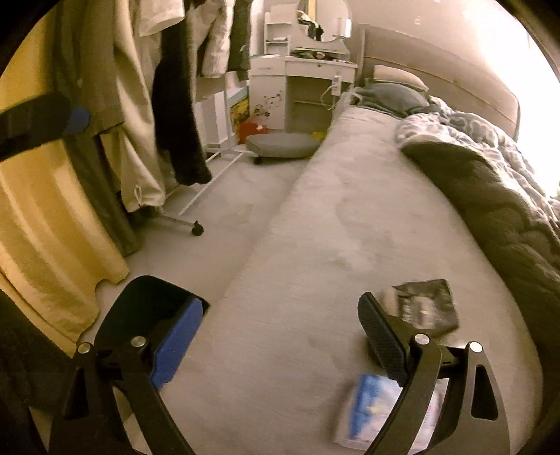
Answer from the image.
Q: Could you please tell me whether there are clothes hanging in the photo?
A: Yes, on the left.
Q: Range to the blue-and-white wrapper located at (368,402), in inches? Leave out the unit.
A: 3.9
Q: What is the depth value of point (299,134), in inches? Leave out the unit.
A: 54.0
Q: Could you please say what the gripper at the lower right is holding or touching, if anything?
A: It doesn't clearly appear to be holding anything, though its dark fingers are over or close to the small packets on the bed.
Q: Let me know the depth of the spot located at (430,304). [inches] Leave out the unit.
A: 5.6
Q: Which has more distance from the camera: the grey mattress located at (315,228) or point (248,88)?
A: point (248,88)
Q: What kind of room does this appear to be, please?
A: A bedroom
